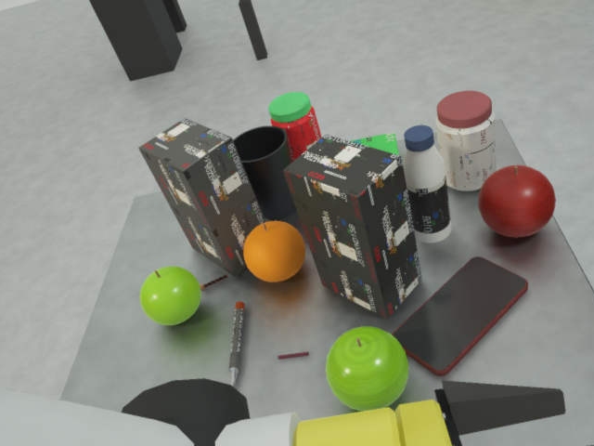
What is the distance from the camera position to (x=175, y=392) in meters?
0.338

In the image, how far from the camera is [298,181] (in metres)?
0.518

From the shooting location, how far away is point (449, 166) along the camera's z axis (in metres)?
0.667

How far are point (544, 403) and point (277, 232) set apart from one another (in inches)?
13.77

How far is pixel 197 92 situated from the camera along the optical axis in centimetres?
266.4

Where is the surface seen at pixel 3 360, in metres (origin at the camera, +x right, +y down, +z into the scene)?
(-0.845, 0.394, 1.633)

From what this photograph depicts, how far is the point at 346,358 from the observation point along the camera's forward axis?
47.0 cm

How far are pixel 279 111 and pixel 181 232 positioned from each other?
22.0cm

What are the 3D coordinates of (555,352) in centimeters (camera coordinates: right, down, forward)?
(23.6, 11.8, 49.2)

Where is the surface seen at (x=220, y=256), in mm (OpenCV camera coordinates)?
(-92, 41, 672)

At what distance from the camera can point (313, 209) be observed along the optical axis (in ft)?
1.747

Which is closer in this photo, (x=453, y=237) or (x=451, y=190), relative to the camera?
(x=453, y=237)

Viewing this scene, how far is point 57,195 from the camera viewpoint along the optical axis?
2267 mm

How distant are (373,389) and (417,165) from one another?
0.237 metres

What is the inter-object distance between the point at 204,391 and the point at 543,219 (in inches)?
15.81

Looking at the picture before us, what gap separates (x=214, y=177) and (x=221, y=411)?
0.319 metres

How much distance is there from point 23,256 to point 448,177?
1.762m

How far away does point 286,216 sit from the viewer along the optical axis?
740 millimetres

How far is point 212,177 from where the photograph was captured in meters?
0.605
